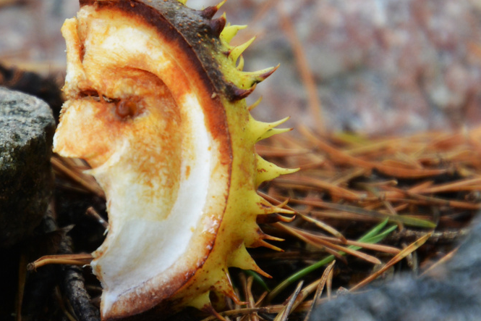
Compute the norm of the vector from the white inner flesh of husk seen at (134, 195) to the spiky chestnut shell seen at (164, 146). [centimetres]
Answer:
The distance is about 0.9 cm.
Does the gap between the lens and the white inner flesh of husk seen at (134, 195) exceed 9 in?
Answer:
No.
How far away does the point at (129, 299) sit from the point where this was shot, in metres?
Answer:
The camera is 0.139 m from the point at (129, 299).
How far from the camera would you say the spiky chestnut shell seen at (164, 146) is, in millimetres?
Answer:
It's roughly 142 mm from the lens.
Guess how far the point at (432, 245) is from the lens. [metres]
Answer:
I'd estimate 0.159 m.
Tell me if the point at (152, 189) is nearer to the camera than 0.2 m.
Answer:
Yes.
